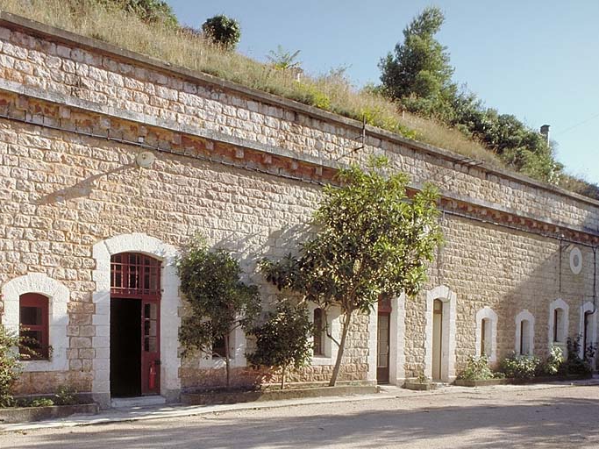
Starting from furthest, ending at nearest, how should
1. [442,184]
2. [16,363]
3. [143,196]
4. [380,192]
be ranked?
[442,184] > [380,192] > [143,196] > [16,363]

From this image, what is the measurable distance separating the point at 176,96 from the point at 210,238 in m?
2.59

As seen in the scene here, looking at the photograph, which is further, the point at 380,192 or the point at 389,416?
the point at 380,192

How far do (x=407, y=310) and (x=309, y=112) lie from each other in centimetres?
555

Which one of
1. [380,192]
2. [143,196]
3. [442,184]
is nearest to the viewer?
[143,196]

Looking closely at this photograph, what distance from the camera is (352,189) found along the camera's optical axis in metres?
13.7

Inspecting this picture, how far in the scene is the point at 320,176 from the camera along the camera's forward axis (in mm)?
14855

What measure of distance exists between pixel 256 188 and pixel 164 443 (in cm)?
628

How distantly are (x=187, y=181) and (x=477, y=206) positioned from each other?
31.0 feet

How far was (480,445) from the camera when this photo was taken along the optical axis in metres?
8.66

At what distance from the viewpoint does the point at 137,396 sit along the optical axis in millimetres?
11859

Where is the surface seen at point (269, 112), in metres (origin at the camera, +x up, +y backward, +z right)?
(2.22, -13.76, -0.59)

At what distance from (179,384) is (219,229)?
286cm

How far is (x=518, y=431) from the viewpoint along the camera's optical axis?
9974mm

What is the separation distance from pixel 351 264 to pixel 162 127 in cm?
437

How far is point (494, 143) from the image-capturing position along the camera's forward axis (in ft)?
95.1

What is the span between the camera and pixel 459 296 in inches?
720

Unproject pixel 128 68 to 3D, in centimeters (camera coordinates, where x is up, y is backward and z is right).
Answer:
(258, -1152, -284)

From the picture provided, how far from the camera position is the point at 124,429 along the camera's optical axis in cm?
924

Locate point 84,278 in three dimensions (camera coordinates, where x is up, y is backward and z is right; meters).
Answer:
(-0.84, -10.82, -3.34)

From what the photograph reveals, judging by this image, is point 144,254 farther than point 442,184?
No

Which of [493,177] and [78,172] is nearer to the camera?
[78,172]

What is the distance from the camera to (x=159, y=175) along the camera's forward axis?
11.9 metres
